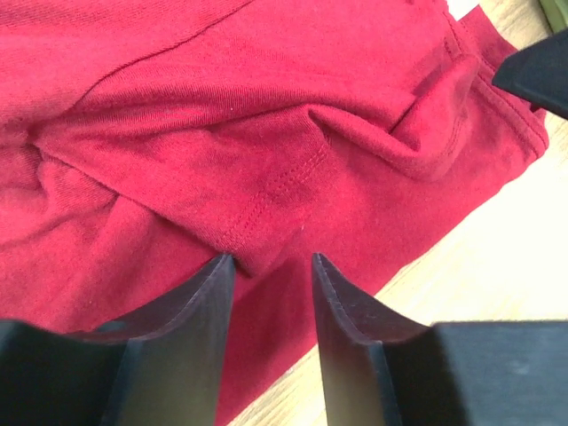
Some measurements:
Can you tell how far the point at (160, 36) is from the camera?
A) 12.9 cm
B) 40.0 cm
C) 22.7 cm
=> A
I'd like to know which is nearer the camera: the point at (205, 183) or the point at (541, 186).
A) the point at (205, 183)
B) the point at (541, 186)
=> A
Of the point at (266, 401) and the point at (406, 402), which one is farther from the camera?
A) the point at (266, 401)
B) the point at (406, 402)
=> A
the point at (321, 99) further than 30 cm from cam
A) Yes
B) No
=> B
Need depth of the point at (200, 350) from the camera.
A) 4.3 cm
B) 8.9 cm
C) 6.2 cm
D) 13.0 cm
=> B
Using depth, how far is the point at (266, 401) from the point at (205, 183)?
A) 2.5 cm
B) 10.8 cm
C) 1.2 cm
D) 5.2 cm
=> B
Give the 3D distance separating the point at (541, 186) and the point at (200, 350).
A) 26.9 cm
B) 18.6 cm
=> A
